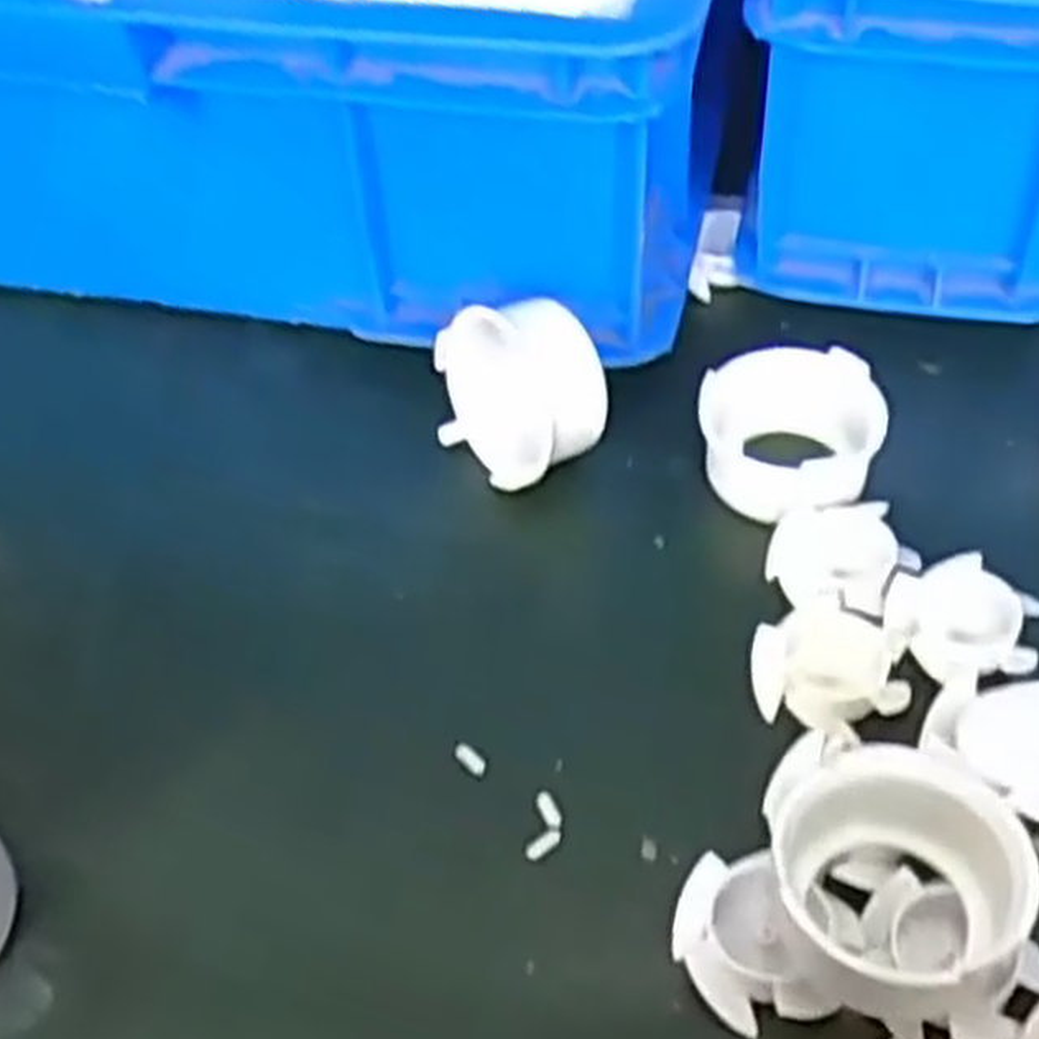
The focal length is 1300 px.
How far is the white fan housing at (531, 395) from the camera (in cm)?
39.9
